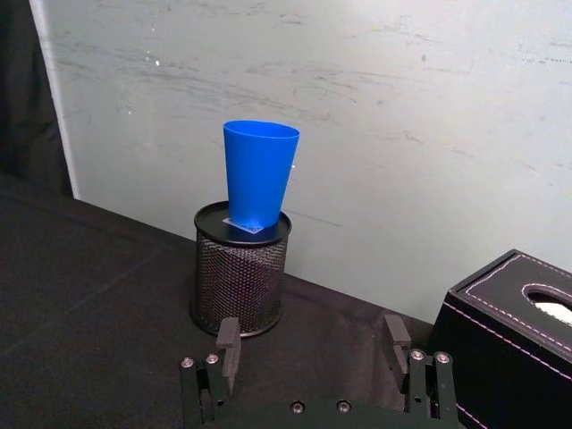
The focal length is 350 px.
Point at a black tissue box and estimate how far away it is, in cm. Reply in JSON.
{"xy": [509, 331], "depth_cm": 21.9}
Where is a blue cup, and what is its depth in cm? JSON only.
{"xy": [258, 174], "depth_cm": 27.5}
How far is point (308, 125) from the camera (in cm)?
60.9
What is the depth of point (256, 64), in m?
0.612
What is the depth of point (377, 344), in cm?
32.1
